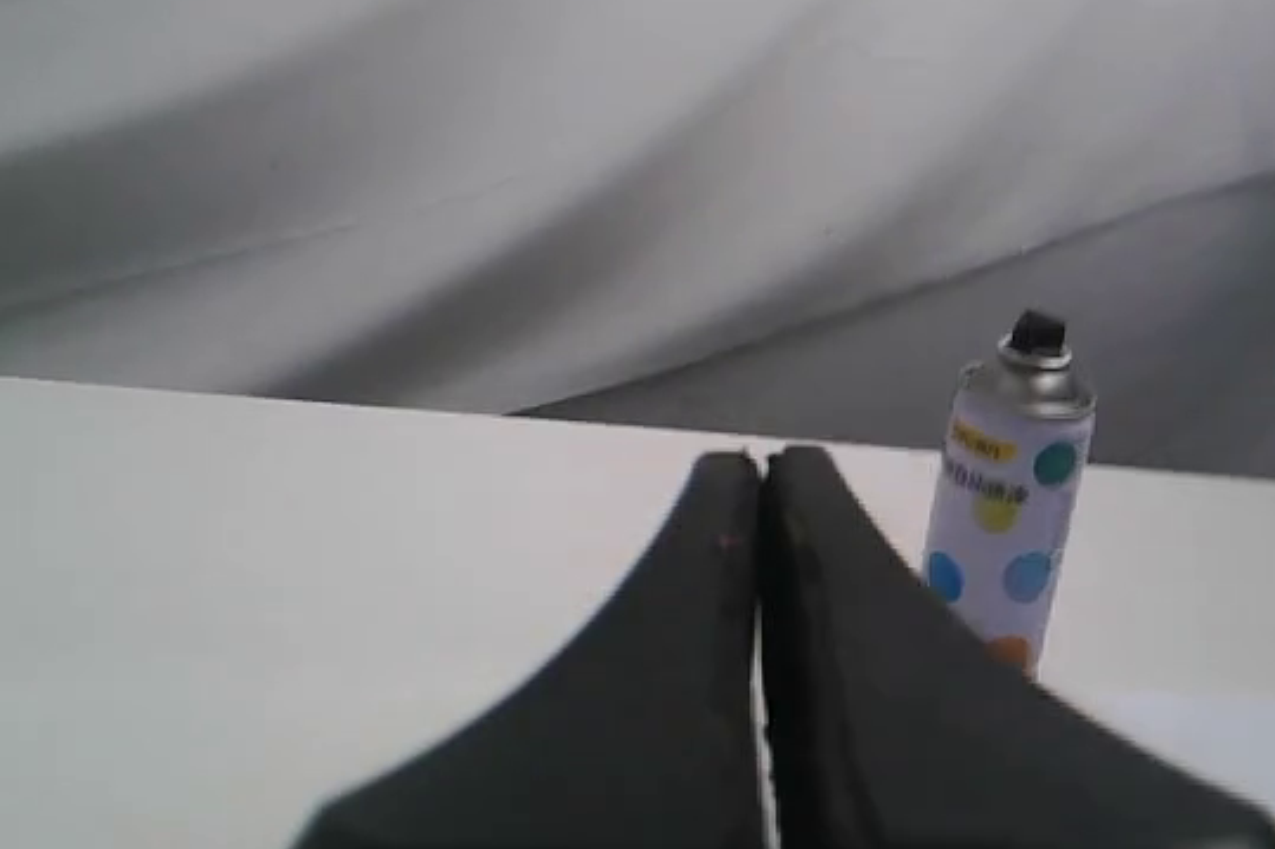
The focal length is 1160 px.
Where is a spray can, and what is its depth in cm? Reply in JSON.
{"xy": [1015, 512], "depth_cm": 48.9}
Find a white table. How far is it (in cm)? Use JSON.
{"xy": [287, 561], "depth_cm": 54.2}
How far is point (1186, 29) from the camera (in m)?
0.968
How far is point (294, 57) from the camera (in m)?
0.877
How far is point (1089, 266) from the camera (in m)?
1.024
